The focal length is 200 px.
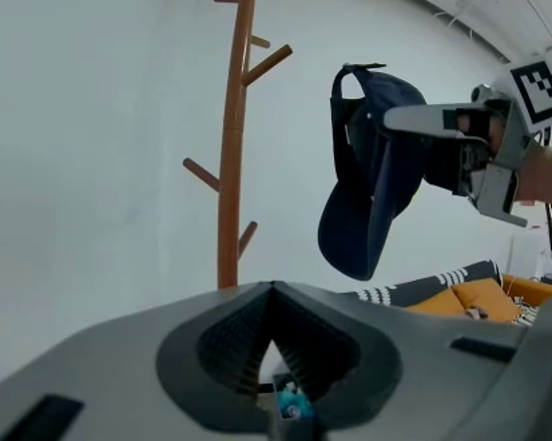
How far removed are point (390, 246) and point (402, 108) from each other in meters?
0.955

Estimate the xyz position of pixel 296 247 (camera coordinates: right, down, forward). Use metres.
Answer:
(0.086, 0.119, 0.872)

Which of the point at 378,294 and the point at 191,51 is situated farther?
the point at 378,294

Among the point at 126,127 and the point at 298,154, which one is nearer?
the point at 126,127

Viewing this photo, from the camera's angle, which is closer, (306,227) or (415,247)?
(306,227)

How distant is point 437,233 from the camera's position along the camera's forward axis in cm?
104.8

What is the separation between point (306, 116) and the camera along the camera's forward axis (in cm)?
77.8

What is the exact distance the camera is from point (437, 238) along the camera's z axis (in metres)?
1.056

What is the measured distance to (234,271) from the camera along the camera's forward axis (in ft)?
0.936

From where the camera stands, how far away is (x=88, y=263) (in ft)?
1.610

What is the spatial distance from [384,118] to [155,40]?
3.010 feet

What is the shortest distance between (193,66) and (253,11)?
1.880 feet

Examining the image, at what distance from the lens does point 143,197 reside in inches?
26.37

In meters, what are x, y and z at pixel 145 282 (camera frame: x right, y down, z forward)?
(-0.518, 0.264, 0.721)

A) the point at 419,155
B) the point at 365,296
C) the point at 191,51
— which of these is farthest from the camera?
the point at 365,296

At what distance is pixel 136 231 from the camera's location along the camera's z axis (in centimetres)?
66.4

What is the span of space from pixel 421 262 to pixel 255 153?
1107 millimetres

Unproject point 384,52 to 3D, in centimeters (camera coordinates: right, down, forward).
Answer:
(60.0, -87.5, 78.1)

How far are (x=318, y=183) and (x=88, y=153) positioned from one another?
84.0 centimetres

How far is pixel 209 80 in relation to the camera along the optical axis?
26.37 inches

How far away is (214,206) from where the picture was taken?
774 mm

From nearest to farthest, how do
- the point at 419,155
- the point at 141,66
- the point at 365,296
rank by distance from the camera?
the point at 419,155
the point at 141,66
the point at 365,296

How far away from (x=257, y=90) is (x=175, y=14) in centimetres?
54.0
